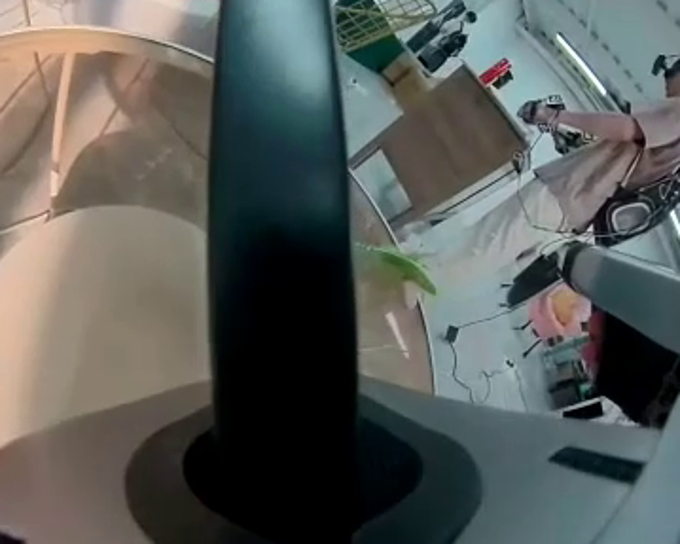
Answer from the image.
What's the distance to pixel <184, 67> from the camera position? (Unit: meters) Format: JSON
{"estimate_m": 0.257}
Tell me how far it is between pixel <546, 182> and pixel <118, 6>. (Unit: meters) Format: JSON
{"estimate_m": 1.513}
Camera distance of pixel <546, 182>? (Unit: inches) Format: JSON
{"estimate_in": 38.6}
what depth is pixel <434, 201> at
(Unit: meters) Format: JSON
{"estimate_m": 1.271}
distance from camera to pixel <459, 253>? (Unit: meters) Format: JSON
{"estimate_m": 1.236}
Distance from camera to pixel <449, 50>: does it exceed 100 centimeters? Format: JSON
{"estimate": true}
